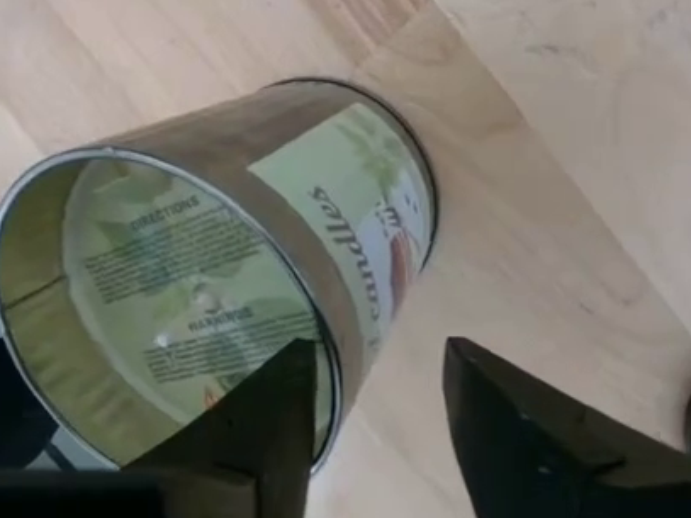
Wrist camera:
How far ahead of the fingertips, in the direction they point, is the tin at column 219, row 313? Give it in millimetres.
Approx. 15 mm.
what correction lines the end effector up with the tin at column 219, row 313? horizontal and vertical
Give it in millimetres.
34 mm to the left; 3 mm up.
